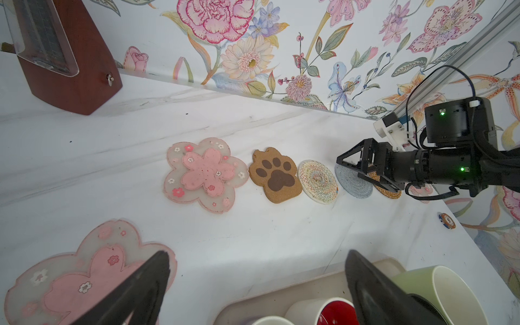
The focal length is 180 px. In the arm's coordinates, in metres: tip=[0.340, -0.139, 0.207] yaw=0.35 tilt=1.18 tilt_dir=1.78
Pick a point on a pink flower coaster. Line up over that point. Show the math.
Pink flower coaster: at (204, 177)
Where the gripper would land: (206, 297)
Gap right in the picture ≈ -0.031 m
Gap up in the picture ≈ 0.165 m
Picture right, in the arm's axes = (cos(yaw), sin(yaw)) = (cos(0.35), sin(0.35)) = (0.939, 0.343)
Picture up, in the arm's axes = (-sin(yaw), cos(yaw)) = (-0.343, 0.939)
Move = gap right · picture right + gap up · picture up = -0.031 · (0.939, 0.343) + 0.165 · (-0.343, 0.939) = (-0.086, 0.144) m
New position = tip + move = (0.340, -0.139) + (-0.086, 0.144) = (0.254, 0.005) m
Length of the move = √((-0.086)² + 0.144²) = 0.168 m
Lined up before moving (within 0.02 m)? 0.168 ≥ 0.02, so no
